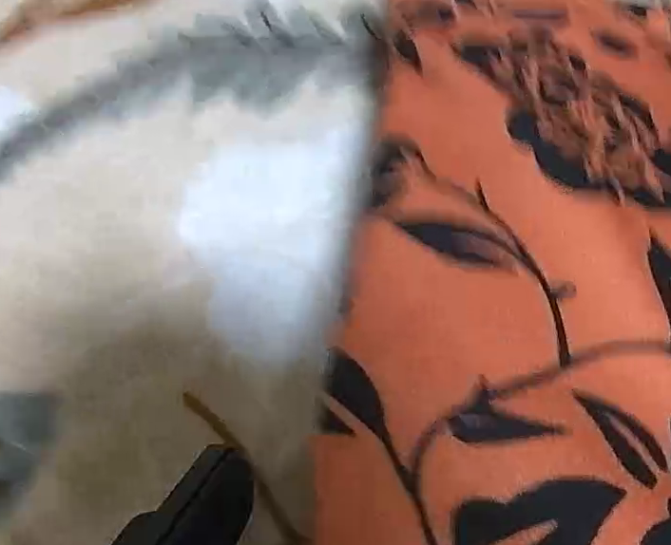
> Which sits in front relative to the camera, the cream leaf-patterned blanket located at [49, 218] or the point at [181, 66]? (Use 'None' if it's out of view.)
cream leaf-patterned blanket located at [49, 218]
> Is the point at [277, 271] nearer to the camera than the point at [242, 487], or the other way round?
point at [242, 487]
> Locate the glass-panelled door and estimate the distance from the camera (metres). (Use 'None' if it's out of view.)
None
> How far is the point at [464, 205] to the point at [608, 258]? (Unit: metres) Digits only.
0.036
